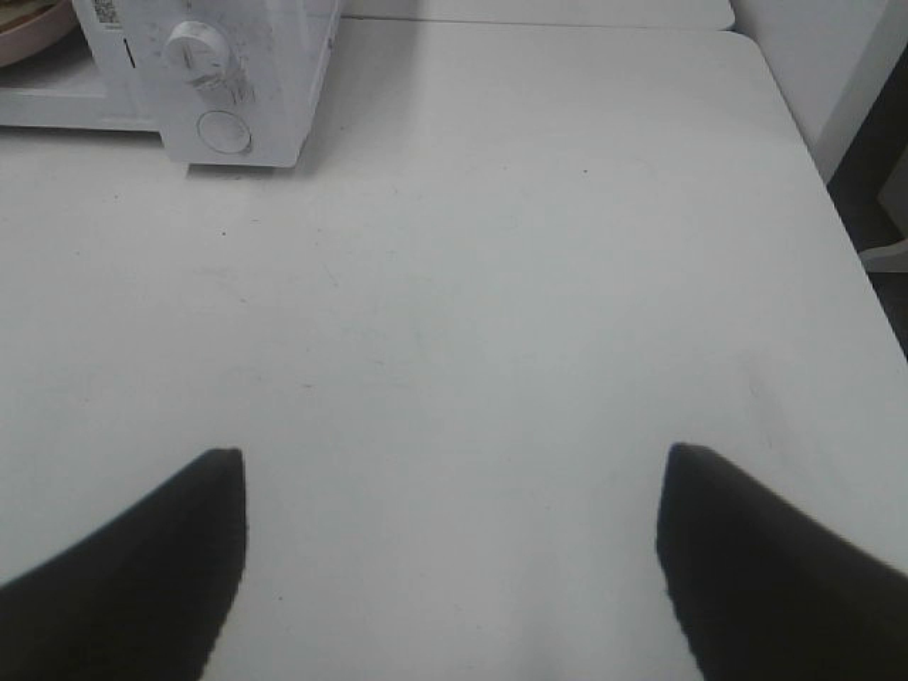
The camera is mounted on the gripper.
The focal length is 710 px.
[request] Estimate the distance from the fingertips to the round button near (224,134). In cm, please. Use a full sentence.
[reply] Measured at the fingertips, my distance to the round button near (224,134) is 43.9 cm.
